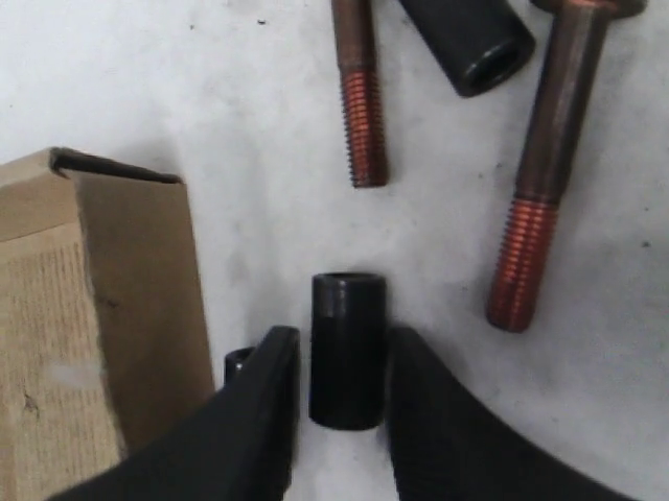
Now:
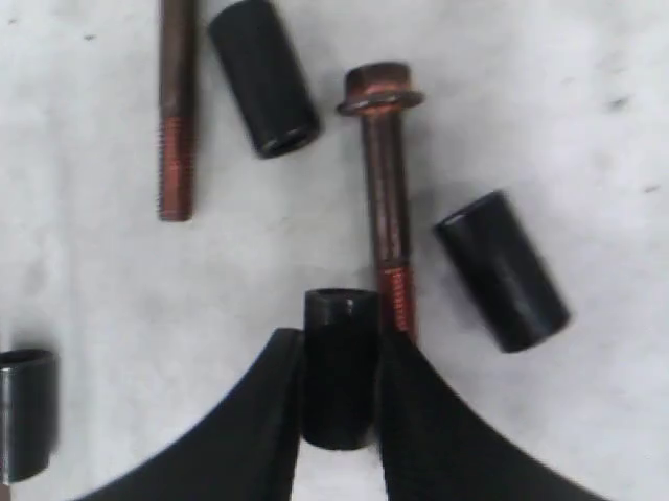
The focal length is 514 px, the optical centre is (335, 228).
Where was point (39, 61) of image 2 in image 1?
[219, 56]
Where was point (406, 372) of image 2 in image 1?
on the gripper
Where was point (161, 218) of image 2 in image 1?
[354, 186]
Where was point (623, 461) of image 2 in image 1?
out of view
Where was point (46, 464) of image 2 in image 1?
hidden
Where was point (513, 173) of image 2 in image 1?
out of view
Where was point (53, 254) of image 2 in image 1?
[251, 245]
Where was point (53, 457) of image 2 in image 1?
hidden
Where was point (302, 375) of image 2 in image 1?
on the gripper
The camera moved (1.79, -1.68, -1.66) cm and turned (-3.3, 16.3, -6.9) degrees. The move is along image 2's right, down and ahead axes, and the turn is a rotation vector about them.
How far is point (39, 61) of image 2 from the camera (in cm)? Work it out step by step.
In image 1: (219, 56)
Lens distortion: small
Corrected for the turn = (219, 56) rotated by (3.3, -16.3, 6.9) degrees = (73, -23)
Parallax in y = -23 − 61 = -84 px
Pixels from centre = -23 − 228 = -251 px
Depth = (focal length × move down − pixels from centre × move ahead) ÷ parallax = (514 × (-1.68) − (-251) × (-1.66)) ÷ (-84) = (-863.52 − 416.66) ÷ (-84) = -1280.18 ÷ (-84) = 15.2 cm
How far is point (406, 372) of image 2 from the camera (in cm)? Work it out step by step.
In image 1: it moves with the camera, so can't triangulate
Depth ≈ 9.4 cm
